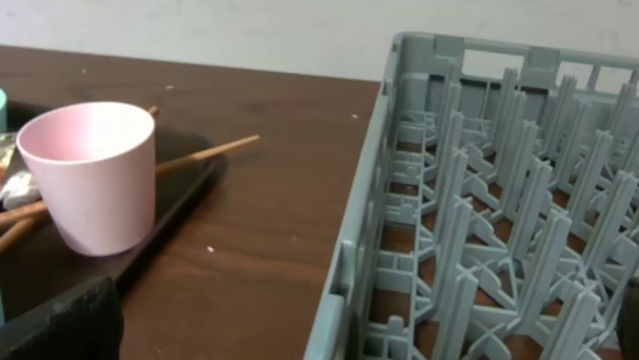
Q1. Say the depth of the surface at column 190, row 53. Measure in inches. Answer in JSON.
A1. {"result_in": 24.7}

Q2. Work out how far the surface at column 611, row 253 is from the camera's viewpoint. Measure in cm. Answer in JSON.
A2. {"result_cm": 32.1}

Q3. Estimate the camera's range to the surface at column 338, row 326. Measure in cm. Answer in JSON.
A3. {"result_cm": 18.1}

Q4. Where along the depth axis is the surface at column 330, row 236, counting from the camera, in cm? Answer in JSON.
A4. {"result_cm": 36.9}

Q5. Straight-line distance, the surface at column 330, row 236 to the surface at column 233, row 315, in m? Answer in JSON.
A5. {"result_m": 0.094}

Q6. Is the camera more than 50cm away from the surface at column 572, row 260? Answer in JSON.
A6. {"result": false}

